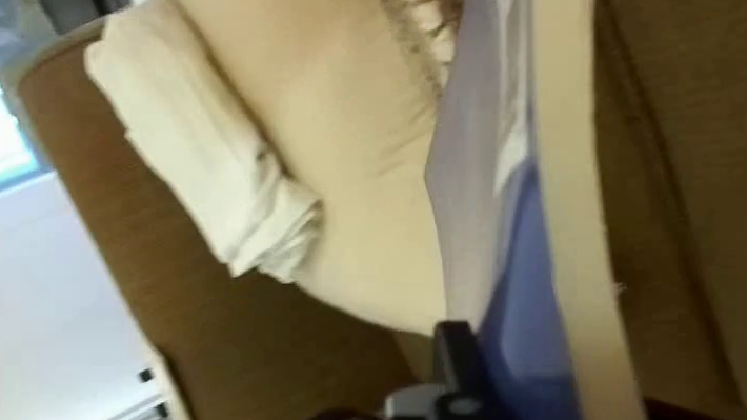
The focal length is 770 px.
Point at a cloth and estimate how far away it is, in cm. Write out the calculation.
Position in the image: (198, 141)
Edges: (112, 16), (297, 271)
Size in pixels = √((297 - 112)² + (271 - 16)²) = 315 px
Actual size ≈ 21.5 cm
Depth = focal length × actual size / size in pixels = 770 × 21.5 / 315 = 52.6 cm
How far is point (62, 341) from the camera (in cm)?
276.9
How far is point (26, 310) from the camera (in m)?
2.699
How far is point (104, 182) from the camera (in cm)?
98.9
